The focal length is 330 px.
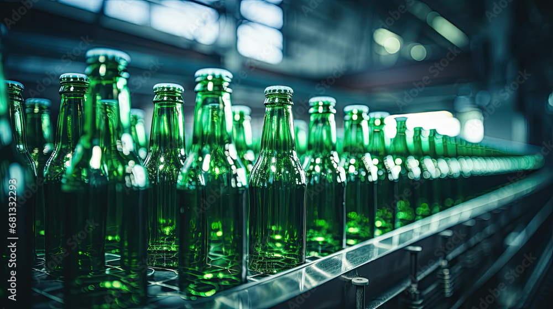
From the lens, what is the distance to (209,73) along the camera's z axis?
19.7 inches

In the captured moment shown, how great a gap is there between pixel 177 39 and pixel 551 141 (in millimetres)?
5136

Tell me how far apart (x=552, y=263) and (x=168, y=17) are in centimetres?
351

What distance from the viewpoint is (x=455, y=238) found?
42.1 inches

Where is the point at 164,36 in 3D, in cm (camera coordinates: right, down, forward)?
(-71, -75, 210)

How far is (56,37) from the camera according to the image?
1.42 meters

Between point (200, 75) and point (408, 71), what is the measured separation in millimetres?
2132

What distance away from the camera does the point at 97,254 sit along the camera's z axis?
1.37ft

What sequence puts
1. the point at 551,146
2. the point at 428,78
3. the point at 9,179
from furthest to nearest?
the point at 551,146
the point at 428,78
the point at 9,179

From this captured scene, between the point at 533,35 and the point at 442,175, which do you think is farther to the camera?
the point at 533,35

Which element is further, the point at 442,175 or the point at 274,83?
the point at 274,83

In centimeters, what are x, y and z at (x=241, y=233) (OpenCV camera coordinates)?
(-5, 12, 48)

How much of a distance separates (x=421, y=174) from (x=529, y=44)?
10.6ft

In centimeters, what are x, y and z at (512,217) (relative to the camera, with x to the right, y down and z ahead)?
(136, 36, 190)

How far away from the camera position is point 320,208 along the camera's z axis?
0.72m

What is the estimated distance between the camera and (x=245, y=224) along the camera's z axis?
491 millimetres

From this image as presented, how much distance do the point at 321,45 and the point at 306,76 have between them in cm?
67

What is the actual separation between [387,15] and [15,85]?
2309 millimetres

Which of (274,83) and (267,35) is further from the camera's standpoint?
(267,35)

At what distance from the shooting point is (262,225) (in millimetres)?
580

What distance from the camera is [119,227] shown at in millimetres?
438

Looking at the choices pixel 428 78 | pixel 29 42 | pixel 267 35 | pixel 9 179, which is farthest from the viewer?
pixel 267 35

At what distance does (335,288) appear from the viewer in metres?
0.51
